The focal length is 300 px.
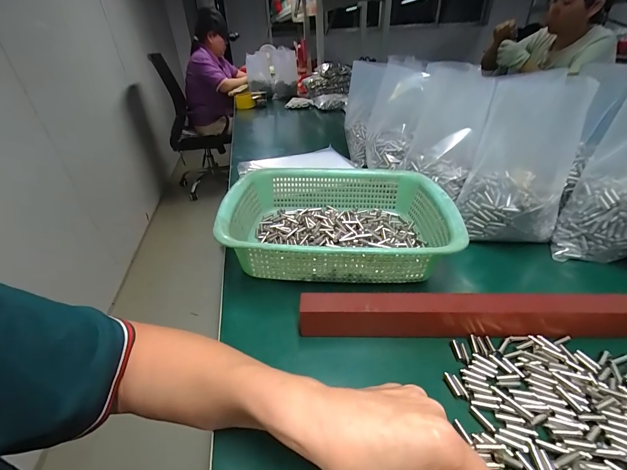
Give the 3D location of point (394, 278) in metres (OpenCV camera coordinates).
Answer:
(0.097, 0.053, 0.360)

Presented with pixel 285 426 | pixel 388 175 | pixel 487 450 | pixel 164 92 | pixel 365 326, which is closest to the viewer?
pixel 285 426

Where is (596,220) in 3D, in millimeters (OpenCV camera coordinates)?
(364, -19, 383)

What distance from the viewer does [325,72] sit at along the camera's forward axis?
1333 mm

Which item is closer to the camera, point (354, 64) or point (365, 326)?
point (365, 326)

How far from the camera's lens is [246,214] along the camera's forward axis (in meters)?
0.456

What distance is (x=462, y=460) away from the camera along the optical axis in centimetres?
16.3

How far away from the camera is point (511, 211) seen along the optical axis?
0.398m

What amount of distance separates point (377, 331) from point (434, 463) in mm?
144

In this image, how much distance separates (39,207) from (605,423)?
205.5 cm

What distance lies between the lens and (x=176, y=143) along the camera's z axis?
2121mm

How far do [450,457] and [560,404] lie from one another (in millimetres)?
152

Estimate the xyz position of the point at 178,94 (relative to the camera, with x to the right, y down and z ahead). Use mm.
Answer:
(-828, -859, 1825)

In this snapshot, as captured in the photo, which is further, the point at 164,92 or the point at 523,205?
the point at 164,92

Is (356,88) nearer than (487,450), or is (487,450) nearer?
(487,450)

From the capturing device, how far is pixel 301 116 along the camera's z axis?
135.4 cm

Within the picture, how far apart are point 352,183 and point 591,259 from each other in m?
0.348

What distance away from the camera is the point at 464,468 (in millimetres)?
163

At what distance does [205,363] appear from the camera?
23.4 cm

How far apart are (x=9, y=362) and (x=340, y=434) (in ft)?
0.648

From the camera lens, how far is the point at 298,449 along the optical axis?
0.177m

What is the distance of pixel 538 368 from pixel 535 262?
24.8cm

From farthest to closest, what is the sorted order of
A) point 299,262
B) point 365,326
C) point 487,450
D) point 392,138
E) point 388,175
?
point 392,138 → point 388,175 → point 299,262 → point 365,326 → point 487,450
